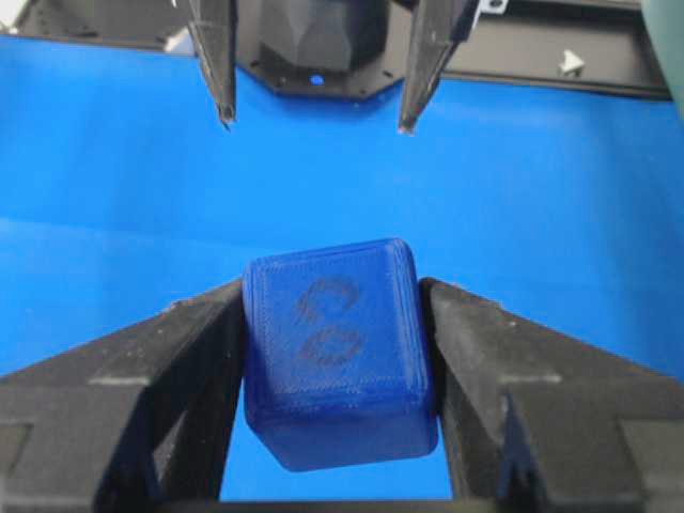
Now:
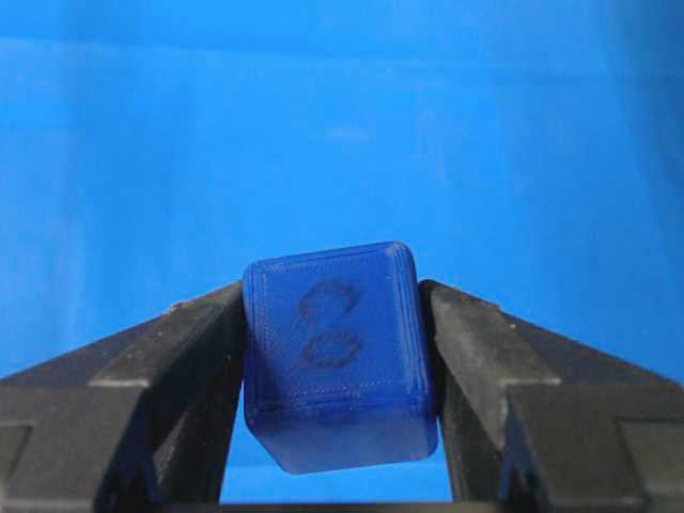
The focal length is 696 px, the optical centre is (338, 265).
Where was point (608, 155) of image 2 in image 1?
hidden
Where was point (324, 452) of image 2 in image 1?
moved
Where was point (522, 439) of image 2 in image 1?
on the gripper
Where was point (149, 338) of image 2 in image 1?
on the gripper
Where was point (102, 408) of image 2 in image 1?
on the gripper
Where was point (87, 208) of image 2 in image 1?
hidden
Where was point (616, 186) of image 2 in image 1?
hidden
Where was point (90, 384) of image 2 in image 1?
on the gripper
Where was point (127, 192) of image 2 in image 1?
hidden
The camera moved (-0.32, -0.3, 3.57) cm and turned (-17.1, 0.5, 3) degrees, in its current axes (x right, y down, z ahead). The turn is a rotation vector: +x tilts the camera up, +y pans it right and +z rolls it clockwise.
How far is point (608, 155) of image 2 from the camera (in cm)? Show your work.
In image 1: hidden, so can't triangulate
Depth by eye ≈ 47.0 cm
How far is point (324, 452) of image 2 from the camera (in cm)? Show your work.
In image 1: it moved, so can't triangulate
Depth by eye ≈ 14.0 cm
